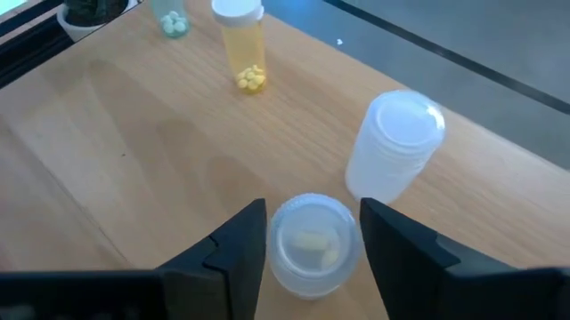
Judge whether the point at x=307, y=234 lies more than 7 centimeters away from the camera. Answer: yep
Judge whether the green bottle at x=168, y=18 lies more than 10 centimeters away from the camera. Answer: yep
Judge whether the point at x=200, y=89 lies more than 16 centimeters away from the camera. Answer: yep
